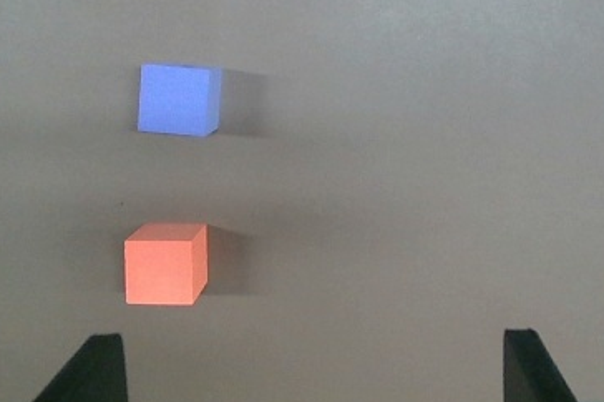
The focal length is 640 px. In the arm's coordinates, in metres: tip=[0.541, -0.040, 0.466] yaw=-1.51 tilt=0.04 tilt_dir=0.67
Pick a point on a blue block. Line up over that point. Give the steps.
Blue block: pixel (178, 93)
Spot straight below the gripper: (352, 129)
Gap right in the picture ≈ -0.149 m
Gap up in the picture ≈ 0.041 m
Picture right, in the arm's axes = (cos(yaw), sin(yaw)) = (cos(-1.51), sin(-1.51)) = (0.061, -0.998)
Picture up, in the arm's axes = (-sin(yaw), cos(yaw)) = (0.998, 0.061)
Move = gap right × picture right + gap up × picture up = -0.149 × (0.061, -0.998) + 0.041 × (0.998, 0.061) = (0.032, 0.151) m
New position = tip + move = (0.541, -0.040) + (0.032, 0.151) = (0.573, 0.111) m
Length of the move = √(0.032² + 0.151²) = 0.154 m
Lined up already (within 0.02 m)? 0.154 ≥ 0.02, so no
